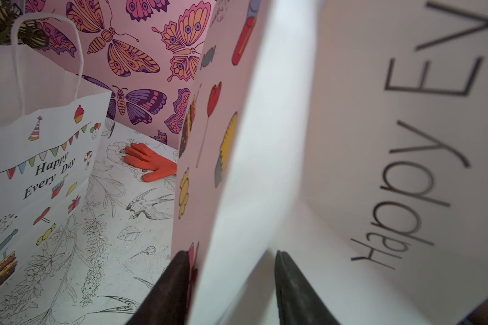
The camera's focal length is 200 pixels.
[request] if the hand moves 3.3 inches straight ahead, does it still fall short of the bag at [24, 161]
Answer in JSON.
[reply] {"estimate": true}
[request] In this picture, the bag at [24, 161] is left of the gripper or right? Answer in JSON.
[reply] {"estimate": "left"}
